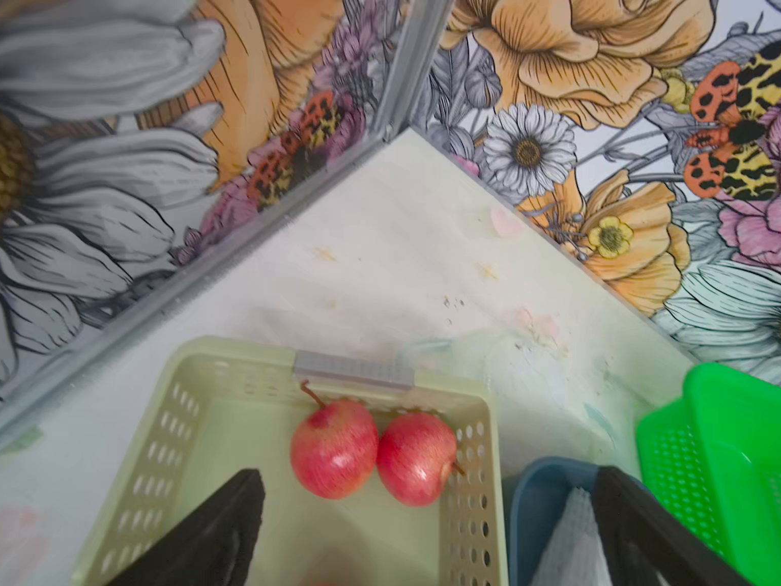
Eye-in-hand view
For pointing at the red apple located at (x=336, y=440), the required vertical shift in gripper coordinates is down.
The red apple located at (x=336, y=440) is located 155 millimeters from the end effector's fingertips.
